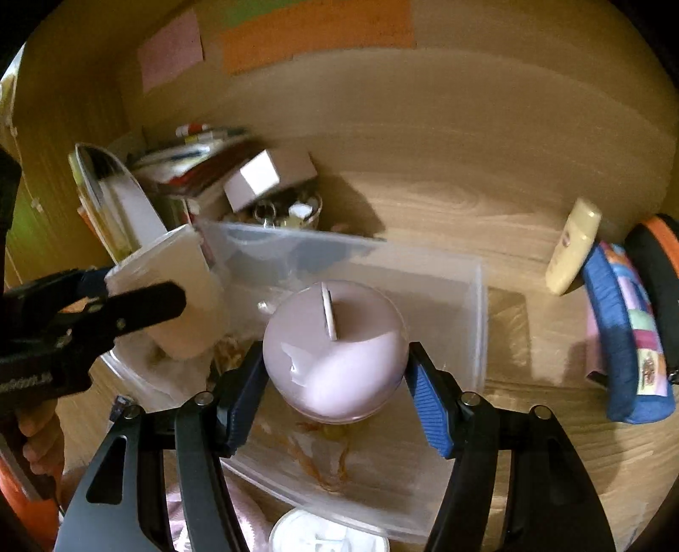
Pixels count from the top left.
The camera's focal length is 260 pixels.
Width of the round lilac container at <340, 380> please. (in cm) 6 centimeters
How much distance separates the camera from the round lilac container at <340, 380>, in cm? 8 centimeters
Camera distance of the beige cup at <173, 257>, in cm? 12 centimeters
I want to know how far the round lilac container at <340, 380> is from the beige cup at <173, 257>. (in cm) 10 centimeters
